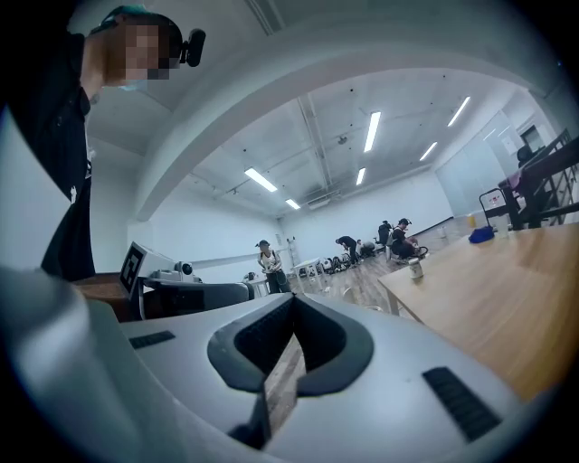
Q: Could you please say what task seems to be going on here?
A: Unclear; people working around a room
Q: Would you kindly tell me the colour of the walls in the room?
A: The walls are white.
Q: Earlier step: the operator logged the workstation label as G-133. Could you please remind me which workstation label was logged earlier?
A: G-133
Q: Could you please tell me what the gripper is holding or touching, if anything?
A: The gripper doesn't appear to be holding or touching anything.
Q: If I'm looking through this camera, how far away is point <240, 236>? A rough figure will do. Answer in a sentence.
A: It's 3.9 m away.
Q: Would the spot at <415, 267> be more than 1 m from the camera in this shot? Yes or no?
A: No
